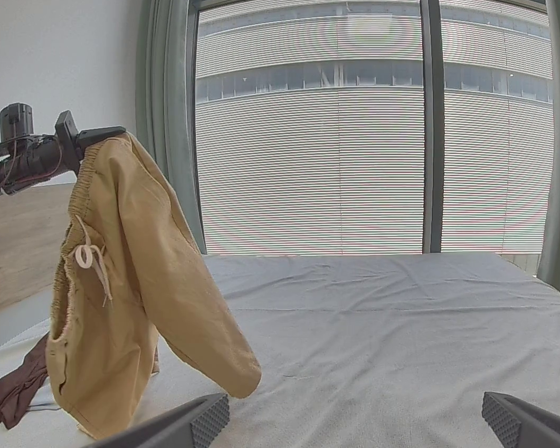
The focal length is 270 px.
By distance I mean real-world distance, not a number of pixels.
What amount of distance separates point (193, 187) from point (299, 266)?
80.7 centimetres

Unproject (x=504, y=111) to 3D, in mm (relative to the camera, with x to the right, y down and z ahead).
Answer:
(1194, -687, 1139)

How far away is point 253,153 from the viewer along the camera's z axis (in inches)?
64.66

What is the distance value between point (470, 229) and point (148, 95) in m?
2.037

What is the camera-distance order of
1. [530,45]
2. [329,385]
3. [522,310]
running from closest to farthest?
[329,385], [522,310], [530,45]

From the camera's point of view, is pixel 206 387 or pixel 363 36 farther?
pixel 363 36

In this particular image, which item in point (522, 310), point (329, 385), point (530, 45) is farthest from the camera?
point (530, 45)

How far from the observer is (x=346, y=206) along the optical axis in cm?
154.0

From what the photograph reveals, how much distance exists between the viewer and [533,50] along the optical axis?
1027 mm

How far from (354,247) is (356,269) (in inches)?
16.60

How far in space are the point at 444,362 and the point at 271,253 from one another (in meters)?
1.290

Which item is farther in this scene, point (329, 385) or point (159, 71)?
point (159, 71)

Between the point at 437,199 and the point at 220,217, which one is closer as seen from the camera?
the point at 437,199

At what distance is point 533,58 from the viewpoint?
103.2cm

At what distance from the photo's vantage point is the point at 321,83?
4.921ft

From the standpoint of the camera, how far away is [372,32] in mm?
1389

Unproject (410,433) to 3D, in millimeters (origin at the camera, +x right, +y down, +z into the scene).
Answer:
(184, 324, 311)

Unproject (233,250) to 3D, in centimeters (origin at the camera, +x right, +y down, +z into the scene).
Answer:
(-29.6, 16.3, 173.8)

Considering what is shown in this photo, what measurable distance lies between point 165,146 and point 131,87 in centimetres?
46.8

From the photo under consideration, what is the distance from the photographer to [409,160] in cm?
142.5

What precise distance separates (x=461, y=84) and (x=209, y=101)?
1.477 m

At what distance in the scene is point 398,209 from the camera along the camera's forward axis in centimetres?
147.1

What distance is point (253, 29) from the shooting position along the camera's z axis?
1.573 metres
